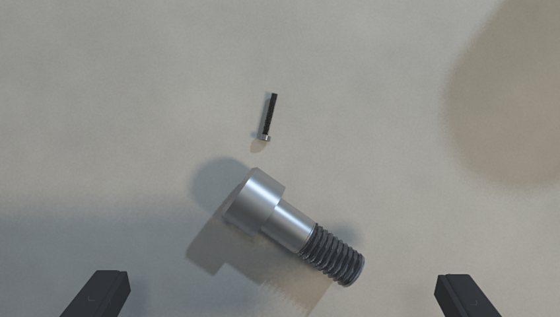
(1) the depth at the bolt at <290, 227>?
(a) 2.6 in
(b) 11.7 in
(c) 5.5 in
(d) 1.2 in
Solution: (c) 5.5 in
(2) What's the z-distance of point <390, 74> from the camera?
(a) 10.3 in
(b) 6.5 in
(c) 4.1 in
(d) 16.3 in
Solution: (b) 6.5 in
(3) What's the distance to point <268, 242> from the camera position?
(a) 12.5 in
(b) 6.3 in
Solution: (b) 6.3 in
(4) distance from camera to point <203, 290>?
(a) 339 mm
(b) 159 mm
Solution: (b) 159 mm
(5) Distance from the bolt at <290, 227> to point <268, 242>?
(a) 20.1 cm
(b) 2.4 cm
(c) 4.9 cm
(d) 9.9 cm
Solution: (b) 2.4 cm
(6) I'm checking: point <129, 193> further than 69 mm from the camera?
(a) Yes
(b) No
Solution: (a) Yes
